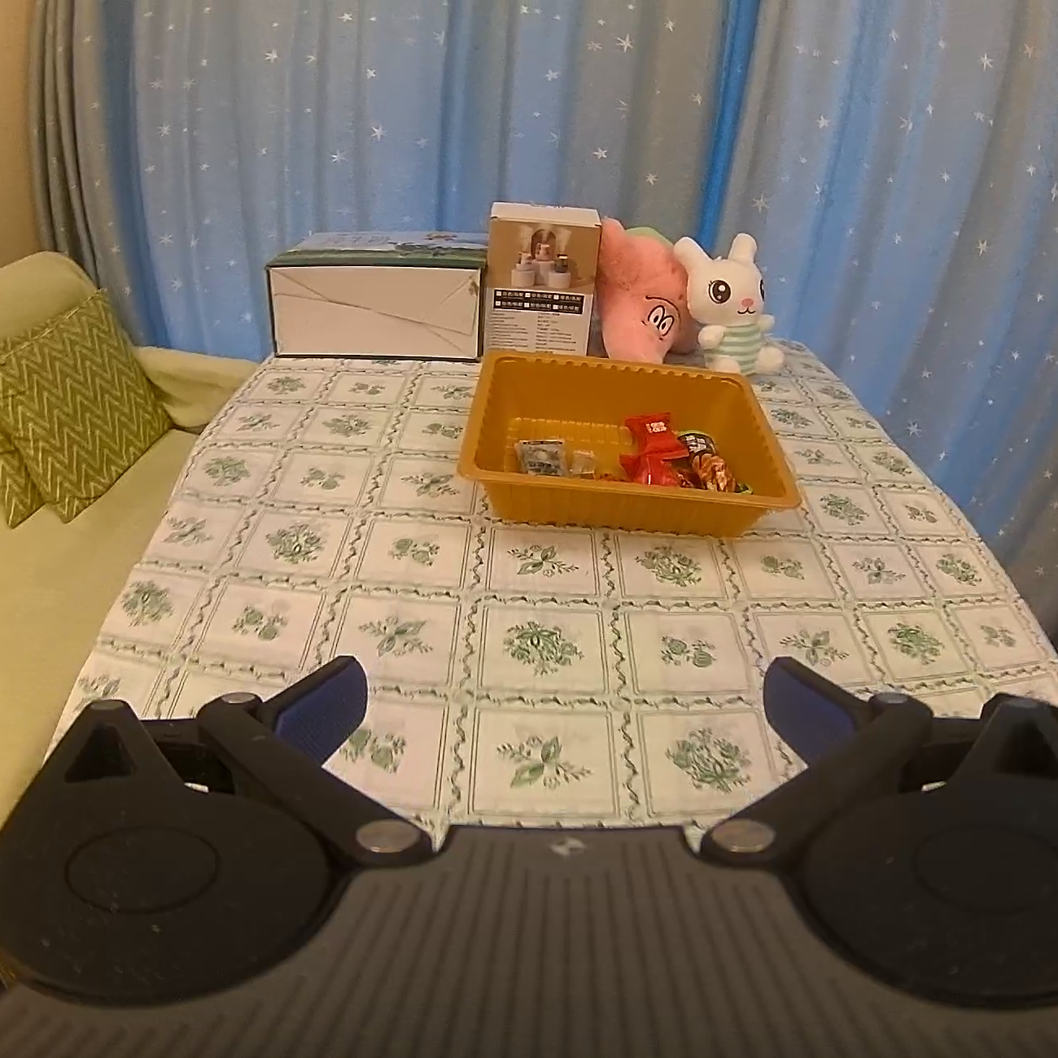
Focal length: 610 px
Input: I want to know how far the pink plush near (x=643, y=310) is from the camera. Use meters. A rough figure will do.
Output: 0.73 m
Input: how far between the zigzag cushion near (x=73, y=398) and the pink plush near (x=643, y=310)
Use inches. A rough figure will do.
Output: 43 in
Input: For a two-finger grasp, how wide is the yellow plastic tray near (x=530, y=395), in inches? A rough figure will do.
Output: 11 in
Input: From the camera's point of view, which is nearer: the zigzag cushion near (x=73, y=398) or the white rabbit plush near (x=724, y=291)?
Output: the white rabbit plush
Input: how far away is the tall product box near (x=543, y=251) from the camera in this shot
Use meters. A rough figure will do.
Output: 0.68 m
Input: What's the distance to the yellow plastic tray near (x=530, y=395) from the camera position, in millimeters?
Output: 620 mm
